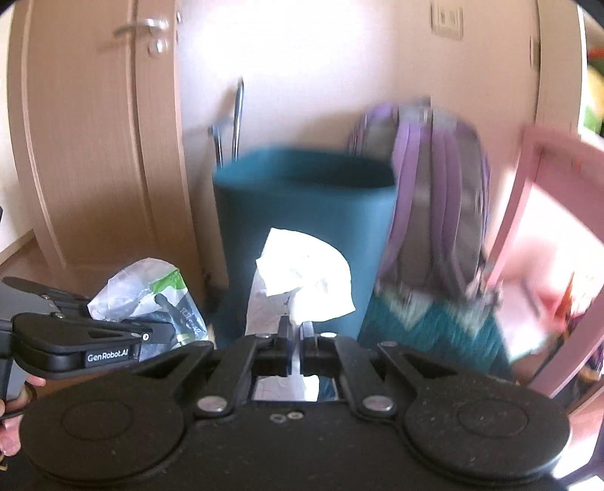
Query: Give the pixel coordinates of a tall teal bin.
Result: (302, 212)
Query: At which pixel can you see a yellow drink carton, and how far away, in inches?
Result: no yellow drink carton in view
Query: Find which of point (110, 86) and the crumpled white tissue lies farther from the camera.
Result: point (110, 86)
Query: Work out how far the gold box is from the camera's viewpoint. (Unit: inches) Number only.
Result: not visible
